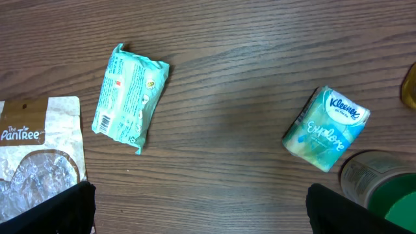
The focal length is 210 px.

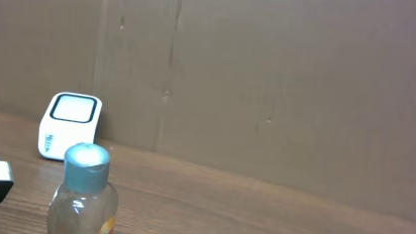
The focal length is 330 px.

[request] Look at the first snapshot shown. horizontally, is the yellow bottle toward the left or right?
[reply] Right
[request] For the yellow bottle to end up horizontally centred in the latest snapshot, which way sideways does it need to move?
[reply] Right
